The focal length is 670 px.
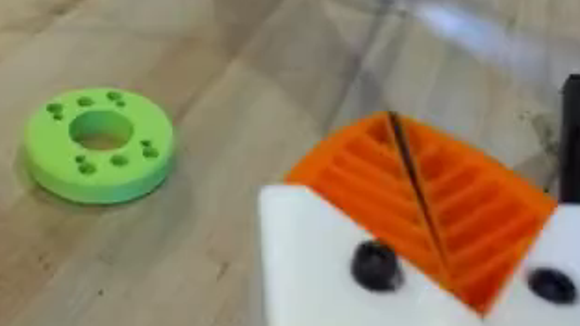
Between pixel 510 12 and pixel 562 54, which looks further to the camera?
pixel 510 12

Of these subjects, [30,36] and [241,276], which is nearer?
[241,276]

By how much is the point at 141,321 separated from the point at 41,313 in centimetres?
4.8

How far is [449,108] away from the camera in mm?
517

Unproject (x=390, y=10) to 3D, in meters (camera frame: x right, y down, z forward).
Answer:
(0.091, -0.140, 0.619)

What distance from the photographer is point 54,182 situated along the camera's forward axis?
0.36 meters

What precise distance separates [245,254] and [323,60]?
0.703 feet

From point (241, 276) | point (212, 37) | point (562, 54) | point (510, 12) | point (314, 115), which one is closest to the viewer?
point (241, 276)

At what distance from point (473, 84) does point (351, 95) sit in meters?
0.11

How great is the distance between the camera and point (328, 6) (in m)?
0.60

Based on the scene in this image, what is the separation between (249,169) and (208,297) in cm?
10.1

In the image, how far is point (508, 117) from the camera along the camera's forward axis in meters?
0.52

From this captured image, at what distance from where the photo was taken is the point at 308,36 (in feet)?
1.82

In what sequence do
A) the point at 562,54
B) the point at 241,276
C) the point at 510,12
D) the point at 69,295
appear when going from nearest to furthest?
the point at 69,295, the point at 241,276, the point at 562,54, the point at 510,12

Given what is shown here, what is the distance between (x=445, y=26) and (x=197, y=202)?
0.33 meters

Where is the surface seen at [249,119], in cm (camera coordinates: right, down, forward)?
(-2.8, -3.0, 45.9)

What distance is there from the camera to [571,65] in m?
0.60

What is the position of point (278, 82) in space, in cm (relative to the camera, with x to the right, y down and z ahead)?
(-0.9, -6.0, 50.0)

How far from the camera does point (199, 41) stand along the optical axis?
52.0 cm

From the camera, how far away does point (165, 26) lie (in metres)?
0.53

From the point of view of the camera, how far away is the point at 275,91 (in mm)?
488

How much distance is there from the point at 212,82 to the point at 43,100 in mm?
120

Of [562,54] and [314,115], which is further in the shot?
[562,54]
